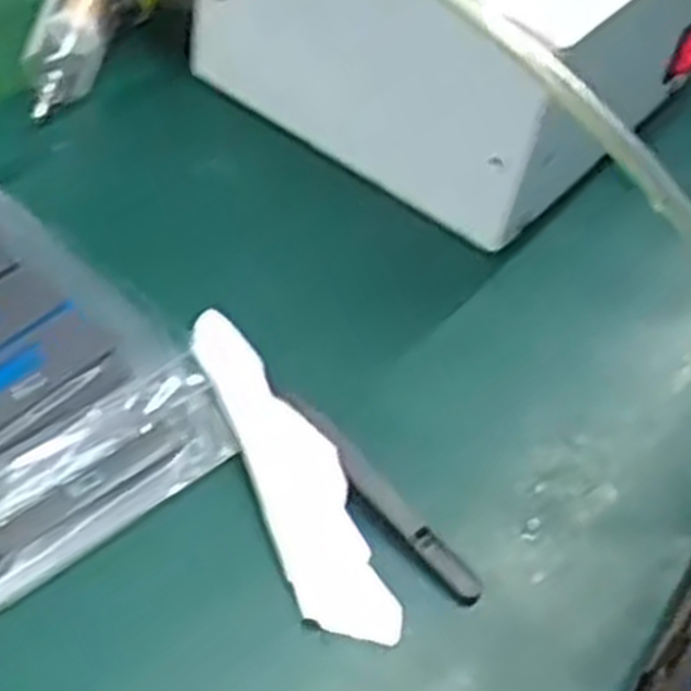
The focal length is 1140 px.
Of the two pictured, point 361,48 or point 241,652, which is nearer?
point 241,652

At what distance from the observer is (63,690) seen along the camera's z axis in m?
0.320

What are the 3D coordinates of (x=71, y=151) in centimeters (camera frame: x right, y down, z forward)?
(-12.8, -9.0, 52.7)

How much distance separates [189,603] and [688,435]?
196 mm

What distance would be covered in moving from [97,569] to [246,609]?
1.86 inches

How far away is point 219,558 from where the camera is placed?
0.359 m

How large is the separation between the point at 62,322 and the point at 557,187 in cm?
20.7

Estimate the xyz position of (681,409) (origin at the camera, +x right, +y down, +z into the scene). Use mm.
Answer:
(124, 24, 430)

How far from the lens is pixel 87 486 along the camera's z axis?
0.362 metres

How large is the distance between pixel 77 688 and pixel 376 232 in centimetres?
24.0

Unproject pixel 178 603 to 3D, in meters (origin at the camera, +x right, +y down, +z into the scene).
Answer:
(-0.050, 0.078, 0.343)

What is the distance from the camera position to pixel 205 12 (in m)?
0.507

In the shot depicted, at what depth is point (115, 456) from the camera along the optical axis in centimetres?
37.1

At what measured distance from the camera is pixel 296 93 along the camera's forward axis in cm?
49.9

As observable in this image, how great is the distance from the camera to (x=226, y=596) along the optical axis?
0.348 metres

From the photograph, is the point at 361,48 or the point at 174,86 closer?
the point at 361,48

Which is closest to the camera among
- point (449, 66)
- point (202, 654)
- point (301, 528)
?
point (202, 654)

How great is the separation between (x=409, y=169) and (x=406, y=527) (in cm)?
17.3

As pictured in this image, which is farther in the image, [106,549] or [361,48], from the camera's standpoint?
[361,48]

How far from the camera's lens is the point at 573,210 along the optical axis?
1.549 ft

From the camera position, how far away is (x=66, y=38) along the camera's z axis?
496 mm

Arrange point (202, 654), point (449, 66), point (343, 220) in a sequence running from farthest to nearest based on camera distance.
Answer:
point (343, 220) > point (449, 66) > point (202, 654)

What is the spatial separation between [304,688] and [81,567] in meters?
0.078
